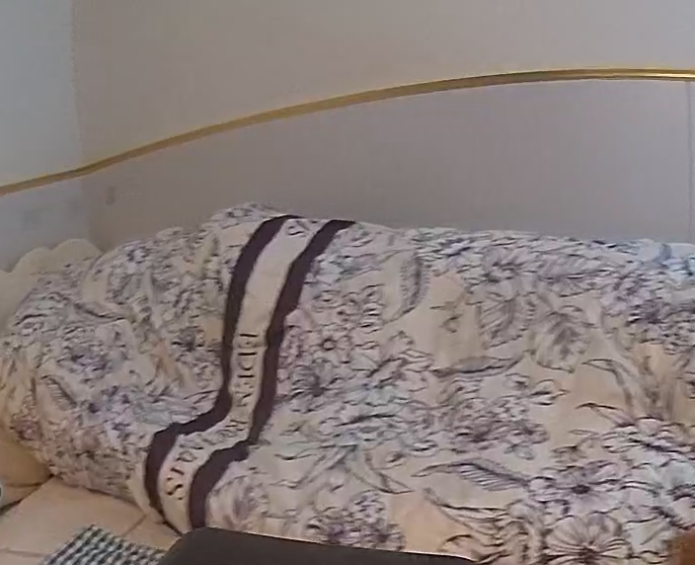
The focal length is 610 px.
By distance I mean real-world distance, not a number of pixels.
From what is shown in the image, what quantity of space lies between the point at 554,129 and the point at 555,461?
82.6 cm

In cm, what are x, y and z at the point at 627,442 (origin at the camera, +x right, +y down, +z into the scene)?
(30.3, 16.8, 59.7)

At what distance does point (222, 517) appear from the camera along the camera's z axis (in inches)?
27.08

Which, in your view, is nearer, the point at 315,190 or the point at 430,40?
the point at 430,40

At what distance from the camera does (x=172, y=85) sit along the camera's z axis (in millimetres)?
1652

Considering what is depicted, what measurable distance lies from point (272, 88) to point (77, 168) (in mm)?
785

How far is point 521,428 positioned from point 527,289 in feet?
0.775

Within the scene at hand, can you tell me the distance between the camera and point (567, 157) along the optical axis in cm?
121.6

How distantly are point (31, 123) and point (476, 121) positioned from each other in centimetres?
135.4

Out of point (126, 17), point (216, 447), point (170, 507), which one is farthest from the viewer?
point (126, 17)

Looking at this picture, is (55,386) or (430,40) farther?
(430,40)

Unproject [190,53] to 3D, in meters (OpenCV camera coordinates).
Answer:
(-0.462, -0.654, 1.606)

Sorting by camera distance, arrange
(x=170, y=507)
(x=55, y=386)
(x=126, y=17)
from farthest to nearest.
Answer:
(x=126, y=17)
(x=55, y=386)
(x=170, y=507)

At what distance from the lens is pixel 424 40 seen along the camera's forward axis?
1315mm

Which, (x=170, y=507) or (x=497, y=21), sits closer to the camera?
(x=170, y=507)

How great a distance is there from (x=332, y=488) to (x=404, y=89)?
3.154ft

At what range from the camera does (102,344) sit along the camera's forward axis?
3.409ft

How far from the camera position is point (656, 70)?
43.27 inches

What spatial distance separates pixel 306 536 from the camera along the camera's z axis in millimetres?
630

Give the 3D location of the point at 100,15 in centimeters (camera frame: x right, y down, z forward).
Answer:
(-83.0, -89.3, 173.7)

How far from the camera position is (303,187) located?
1503 mm

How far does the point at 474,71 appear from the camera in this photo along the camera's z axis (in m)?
1.278

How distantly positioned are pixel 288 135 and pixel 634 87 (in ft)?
2.646
